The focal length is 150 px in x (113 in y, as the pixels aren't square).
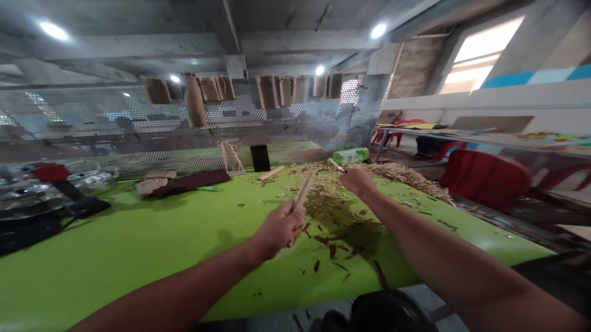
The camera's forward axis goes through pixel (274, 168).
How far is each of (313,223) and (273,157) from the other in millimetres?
632

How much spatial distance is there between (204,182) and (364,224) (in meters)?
0.605

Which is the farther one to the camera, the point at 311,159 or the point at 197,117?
the point at 311,159

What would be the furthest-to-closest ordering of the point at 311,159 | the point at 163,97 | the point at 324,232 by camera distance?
the point at 311,159 → the point at 163,97 → the point at 324,232

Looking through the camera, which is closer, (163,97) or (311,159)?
(163,97)

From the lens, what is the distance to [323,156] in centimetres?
86.4

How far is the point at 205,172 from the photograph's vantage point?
754 mm

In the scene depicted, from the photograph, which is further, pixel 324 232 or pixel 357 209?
pixel 357 209

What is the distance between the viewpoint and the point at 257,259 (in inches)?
8.74

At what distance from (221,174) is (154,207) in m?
0.302

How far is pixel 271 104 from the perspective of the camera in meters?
0.591

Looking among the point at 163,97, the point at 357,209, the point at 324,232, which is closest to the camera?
the point at 324,232

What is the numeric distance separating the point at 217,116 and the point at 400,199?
266.66 inches

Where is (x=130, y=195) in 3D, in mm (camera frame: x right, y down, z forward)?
(-561, 141, 571)

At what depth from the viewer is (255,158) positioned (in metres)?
0.717

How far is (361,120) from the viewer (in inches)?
27.74

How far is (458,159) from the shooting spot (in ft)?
3.181

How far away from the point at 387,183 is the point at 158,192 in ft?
2.854

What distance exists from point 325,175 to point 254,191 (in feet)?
1.056

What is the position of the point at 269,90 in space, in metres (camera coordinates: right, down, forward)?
(-0.018, -0.399, 0.564)

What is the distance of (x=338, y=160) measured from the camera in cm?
73.3

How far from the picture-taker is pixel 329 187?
0.537 metres

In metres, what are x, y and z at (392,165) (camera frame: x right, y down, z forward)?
(0.521, -0.017, 0.646)
